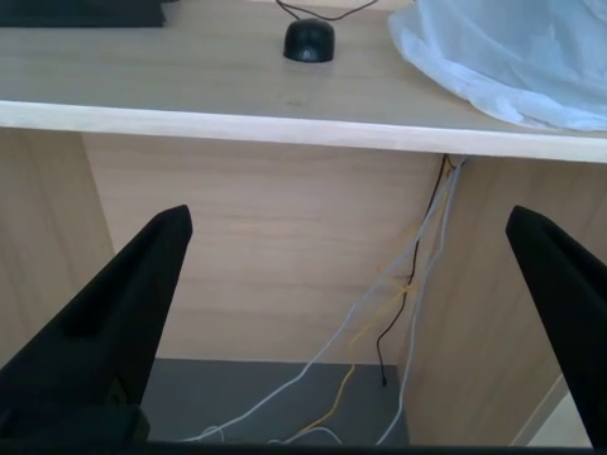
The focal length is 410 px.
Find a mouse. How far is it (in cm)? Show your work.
Position in the image: (310, 32)
Opposite edges: (285, 41), (334, 41)
Apparent size = 334 - 285 = 49 px
Real size ≈ 4.9 cm
Depth = focal length × real size / apparent size = 410 × 4.9 / 49 = 41.0 cm
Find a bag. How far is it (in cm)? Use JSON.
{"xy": [588, 65], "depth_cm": 26.9}
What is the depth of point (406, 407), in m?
1.153
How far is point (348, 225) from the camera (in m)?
0.934
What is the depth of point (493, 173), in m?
0.690
